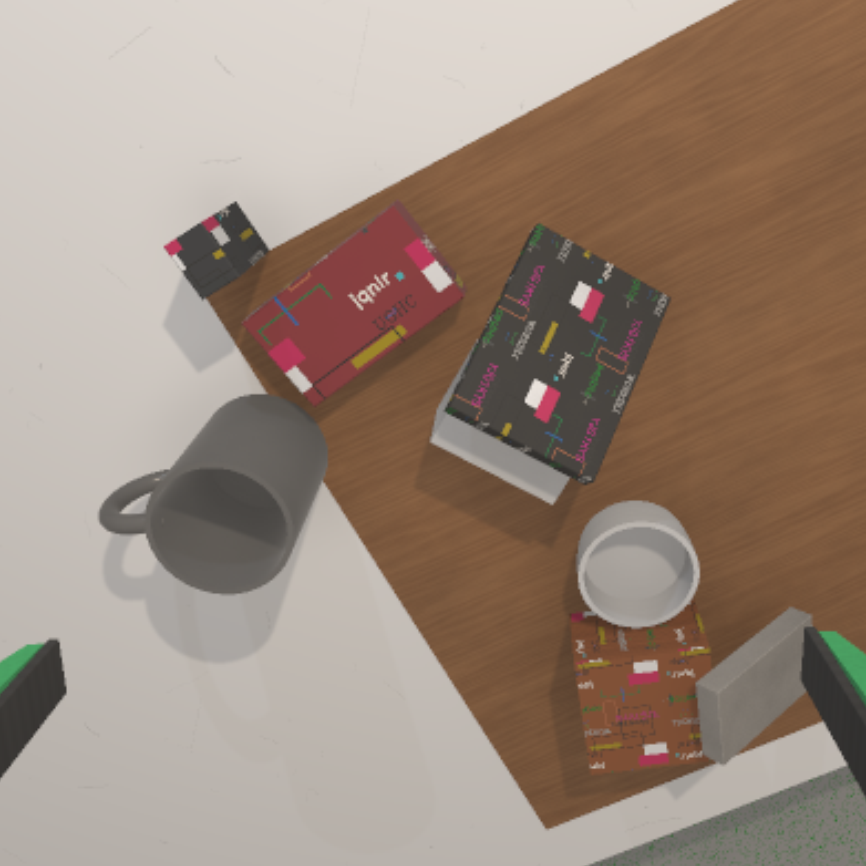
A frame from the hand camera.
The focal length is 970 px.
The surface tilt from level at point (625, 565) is 0°.
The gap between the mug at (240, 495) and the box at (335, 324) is 1.4 cm.
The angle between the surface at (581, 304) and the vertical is 54°.
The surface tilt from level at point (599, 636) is 90°.
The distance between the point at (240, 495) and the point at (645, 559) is 23.1 cm.
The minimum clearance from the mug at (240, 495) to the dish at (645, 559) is 14.7 cm.
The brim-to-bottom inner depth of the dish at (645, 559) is 2.2 cm.
